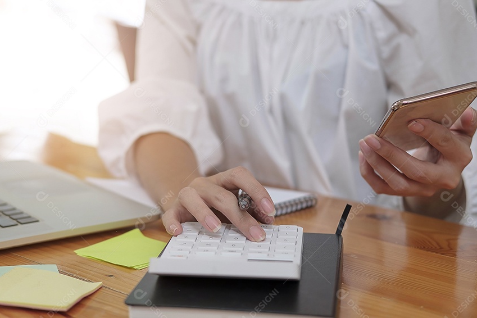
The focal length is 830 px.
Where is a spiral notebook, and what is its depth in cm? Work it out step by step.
Location: (277, 194)
Edge pixels: (86, 180), (315, 201)
Size in pixels = sqrt((315 - 86)^2 + (201 - 180)^2) = 230 px
Actual size: about 22.8 cm
Depth = focal length * actual size / size in pixels = 830 * 22.8 / 230 = 82.3 cm
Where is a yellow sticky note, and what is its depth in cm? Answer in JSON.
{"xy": [36, 290], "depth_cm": 58.8}
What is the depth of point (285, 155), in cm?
101.4
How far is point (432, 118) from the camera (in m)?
0.679
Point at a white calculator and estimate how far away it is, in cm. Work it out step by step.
Location: (231, 254)
Edge pixels: (151, 258), (301, 251)
Size in pixels = sqrt((301 - 151)^2 + (258 - 251)^2) = 150 px
Actual size: about 10.4 cm
Depth = focal length * actual size / size in pixels = 830 * 10.4 / 150 = 57.5 cm
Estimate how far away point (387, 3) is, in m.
0.920
